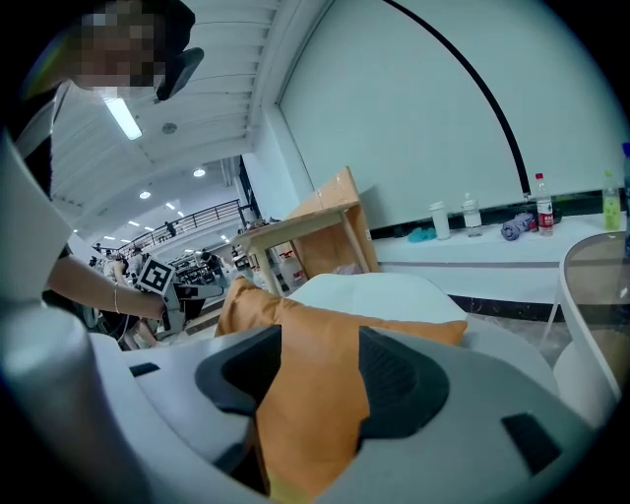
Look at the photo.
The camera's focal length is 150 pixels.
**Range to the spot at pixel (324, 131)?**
46.3 in

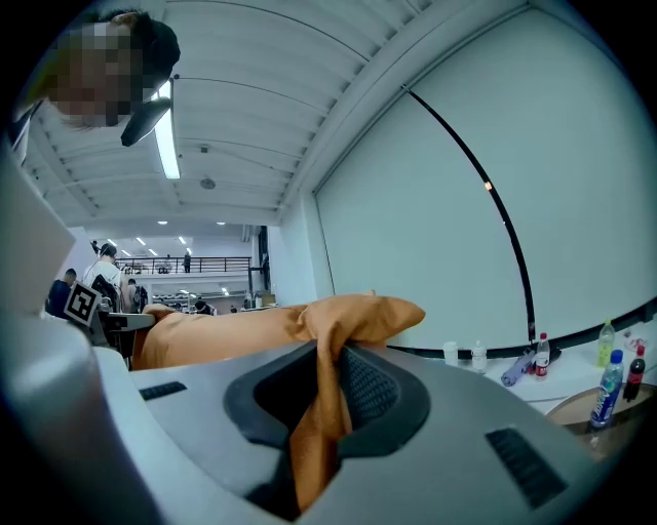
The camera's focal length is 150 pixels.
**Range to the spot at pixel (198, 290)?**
189.7 in

